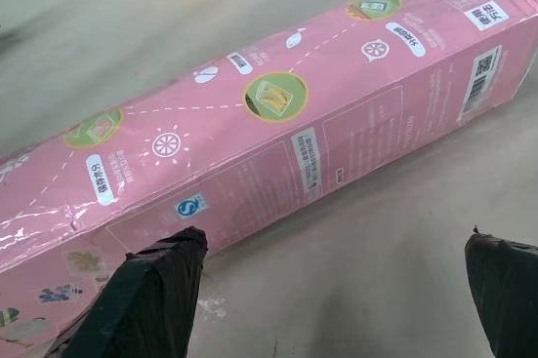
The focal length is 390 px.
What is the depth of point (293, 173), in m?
0.145
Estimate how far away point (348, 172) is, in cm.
16.0
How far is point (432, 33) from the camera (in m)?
0.141
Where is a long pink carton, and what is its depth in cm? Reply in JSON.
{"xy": [274, 125], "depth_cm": 13.1}
